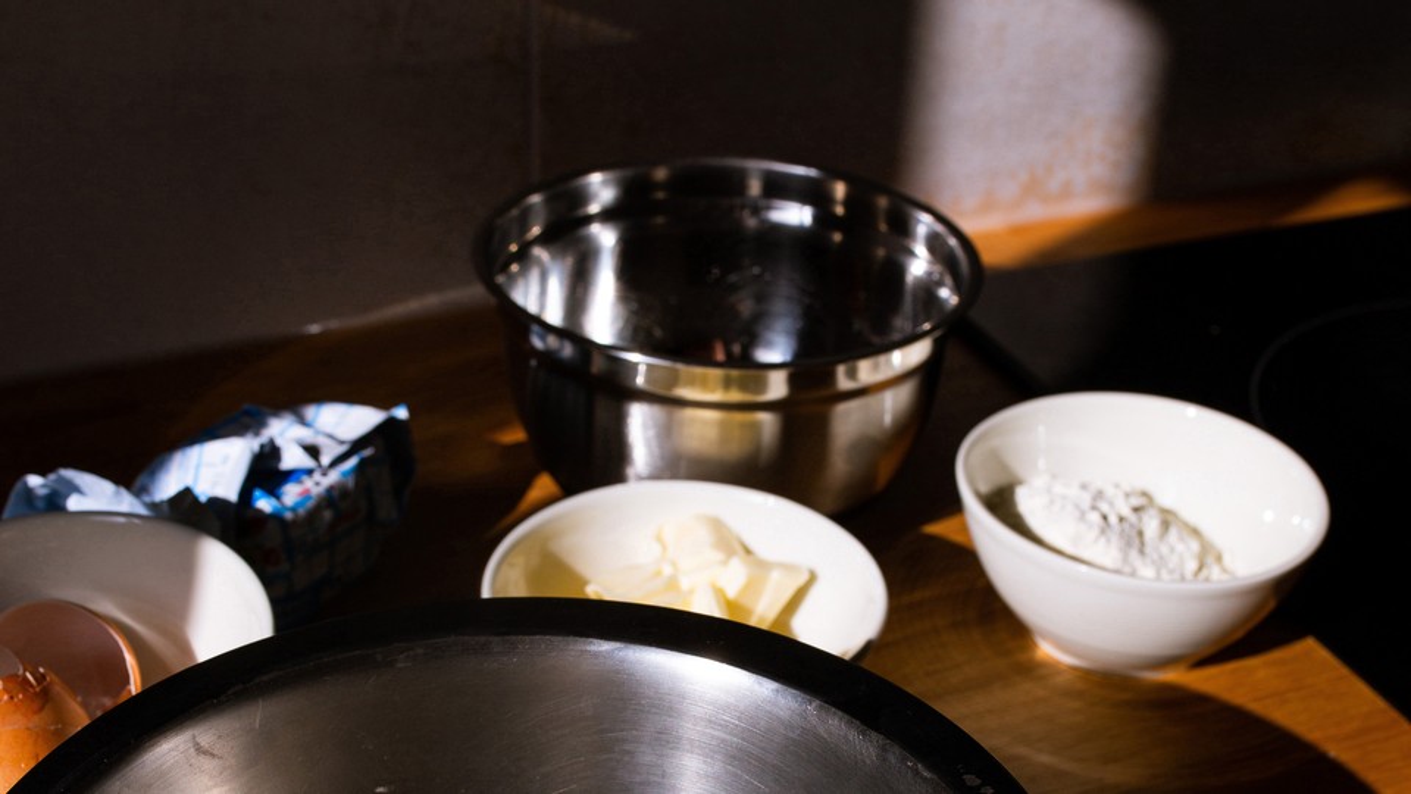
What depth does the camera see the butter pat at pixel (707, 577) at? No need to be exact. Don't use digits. seven hundred eighty-seven millimetres
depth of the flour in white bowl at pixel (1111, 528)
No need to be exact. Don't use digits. eight hundred eighteen millimetres
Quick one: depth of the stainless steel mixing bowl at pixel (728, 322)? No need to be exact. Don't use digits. nine hundred sixty-nine millimetres
